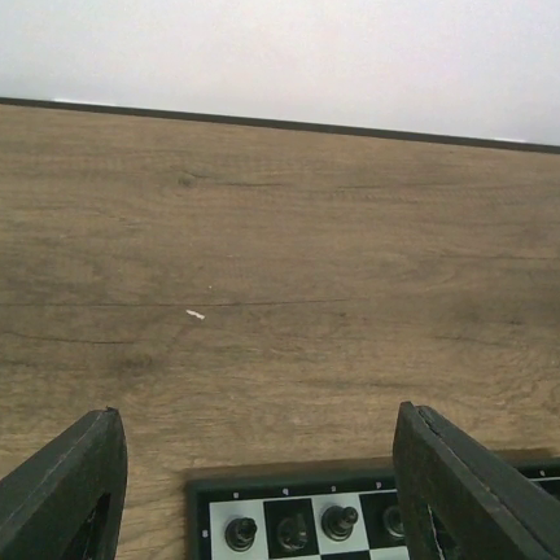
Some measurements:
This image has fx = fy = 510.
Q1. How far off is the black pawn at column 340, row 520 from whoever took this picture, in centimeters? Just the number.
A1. 30.6

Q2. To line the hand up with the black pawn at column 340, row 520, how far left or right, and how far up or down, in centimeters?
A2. 4.9 to the right, 20.4 down

